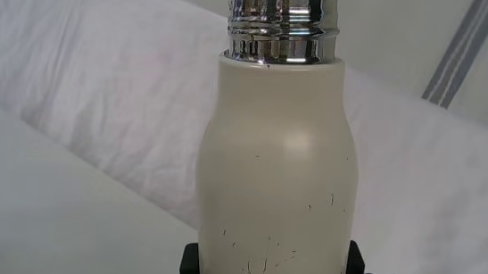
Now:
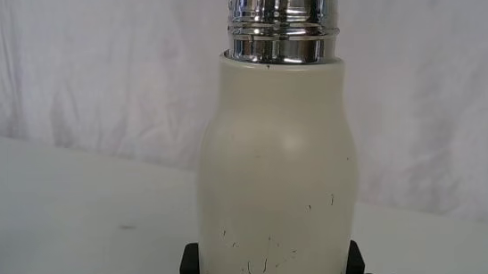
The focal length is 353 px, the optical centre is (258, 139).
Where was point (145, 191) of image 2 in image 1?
[146, 236]
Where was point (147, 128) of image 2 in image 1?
[165, 166]
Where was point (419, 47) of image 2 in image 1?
[446, 192]
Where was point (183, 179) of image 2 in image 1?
[184, 233]
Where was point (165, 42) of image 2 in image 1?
[213, 96]
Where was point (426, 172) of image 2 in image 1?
out of view
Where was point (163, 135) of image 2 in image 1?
[178, 177]
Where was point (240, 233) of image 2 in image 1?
moved
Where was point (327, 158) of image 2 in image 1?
moved
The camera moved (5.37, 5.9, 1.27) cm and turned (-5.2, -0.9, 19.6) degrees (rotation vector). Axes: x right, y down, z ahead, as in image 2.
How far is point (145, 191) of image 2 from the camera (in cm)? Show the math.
In image 1: (146, 236)
Lens distortion: small
Without the rotation = (146, 236) rotated by (5.2, 0.9, -19.6) degrees = (187, 232)
Shift in x = 187 − 145 = 42 px
Pixels from centre = 187 − 258 = -71 px
Depth = (focal length × move right − pixels from centre × move ahead) ÷ shift = (353 × 5.37 − (-71) × 1.27) ÷ 42 = (1895.61 − (-90.17)) ÷ 42 = 1985.78 ÷ 42 = 47.3 cm
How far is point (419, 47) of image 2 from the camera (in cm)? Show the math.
In image 1: (446, 192)
Lens distortion: small
Without the rotation = (446, 192) rotated by (5.2, 0.9, -19.6) degrees = (454, 93)
Shift in y = 93 − 47 = 46 px
Pixels from centre = 93 − 139 = -46 px
Depth = (focal length × move down − pixels from centre × move ahead) ÷ shift = (353 × 5.9 − (-46) × 1.27) ÷ 46 = (2082.7 − (-58.42)) ÷ 46 = 2141.12 ÷ 46 = 46.5 cm
